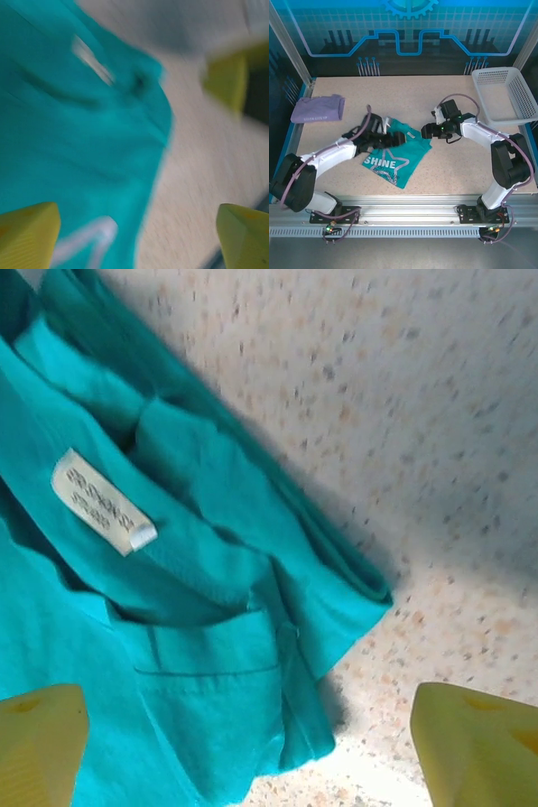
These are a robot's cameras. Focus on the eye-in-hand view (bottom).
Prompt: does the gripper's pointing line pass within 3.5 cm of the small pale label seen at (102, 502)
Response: no

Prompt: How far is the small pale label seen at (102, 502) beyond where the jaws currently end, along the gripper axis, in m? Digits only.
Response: 0.079

